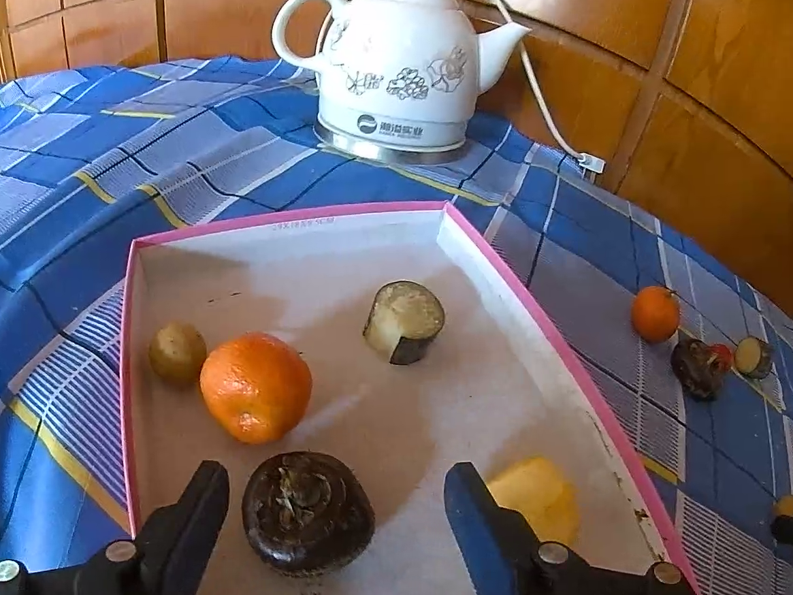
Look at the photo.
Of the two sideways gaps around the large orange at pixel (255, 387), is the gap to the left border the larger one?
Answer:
No.
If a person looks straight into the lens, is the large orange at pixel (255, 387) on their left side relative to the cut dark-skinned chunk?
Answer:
No.
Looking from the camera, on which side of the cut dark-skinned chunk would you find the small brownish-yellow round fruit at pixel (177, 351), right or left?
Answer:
Left.
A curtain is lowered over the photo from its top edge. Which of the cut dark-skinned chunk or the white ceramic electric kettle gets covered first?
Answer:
The white ceramic electric kettle.
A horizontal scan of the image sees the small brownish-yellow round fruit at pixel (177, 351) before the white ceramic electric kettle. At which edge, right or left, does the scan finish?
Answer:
Right.
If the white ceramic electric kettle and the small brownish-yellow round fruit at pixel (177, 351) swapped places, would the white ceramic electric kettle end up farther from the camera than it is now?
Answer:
No.
